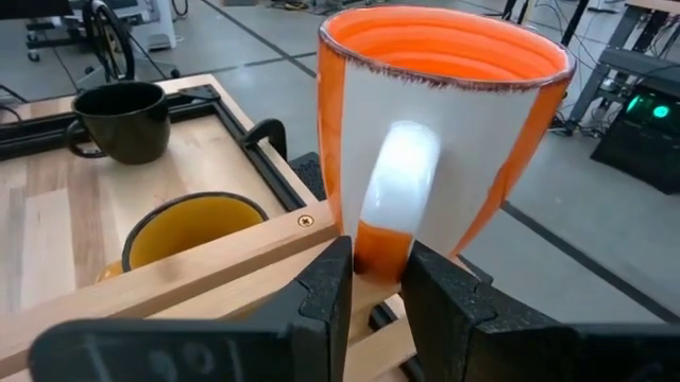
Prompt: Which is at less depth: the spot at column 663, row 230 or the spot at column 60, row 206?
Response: spot at column 60, row 206

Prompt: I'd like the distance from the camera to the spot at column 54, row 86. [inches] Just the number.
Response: 94.9

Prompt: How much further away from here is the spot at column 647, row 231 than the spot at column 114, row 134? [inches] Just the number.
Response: 47.6

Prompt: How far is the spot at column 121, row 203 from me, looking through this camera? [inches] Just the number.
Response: 17.1

